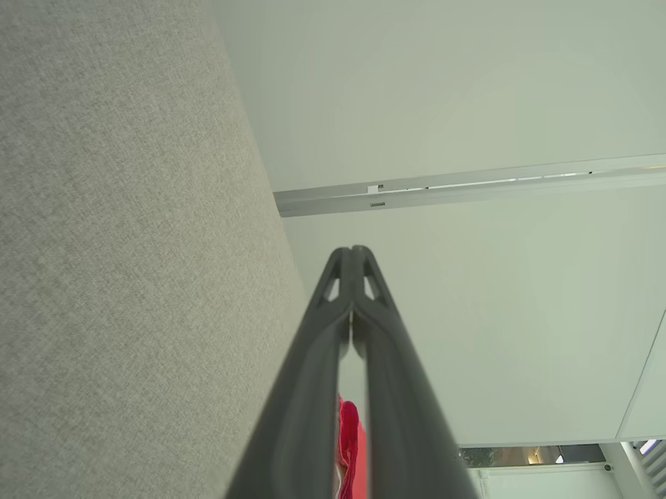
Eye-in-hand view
distance from camera to the spot at pixel 144,436: 7.5 inches
the spot at pixel 399,67 camera depth: 23.7 inches
the spot at pixel 209,269 observed depth: 10.3 inches
the spot at pixel 633,167 / the spot at pixel 196,278 distance: 31.0 inches
the spot at pixel 77,224 distance from viewpoint: 6.2 inches
the spot at pixel 196,278 vs the spot at pixel 633,167 closest: the spot at pixel 196,278
distance from camera to the spot at pixel 295,19: 22.7 inches
